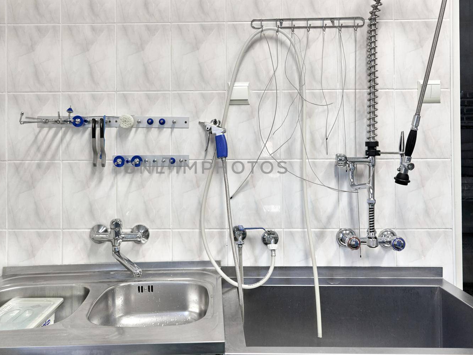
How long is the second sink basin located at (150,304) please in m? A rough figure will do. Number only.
0.4

